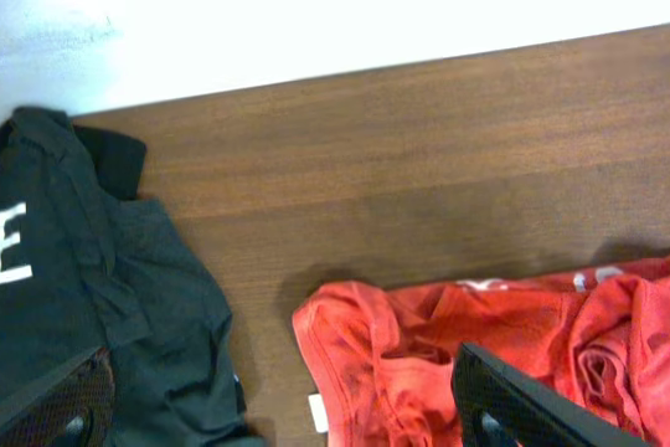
The red fabric at [580, 328] sideways from the fingers: how far, in m? Answer: Maybe 0.261 metres to the right.
If the hand keeps moving straight where it points, how far until the fingertips are level with the red fabric at [580, 328], in m? Answer: Roughly 0.206 metres.
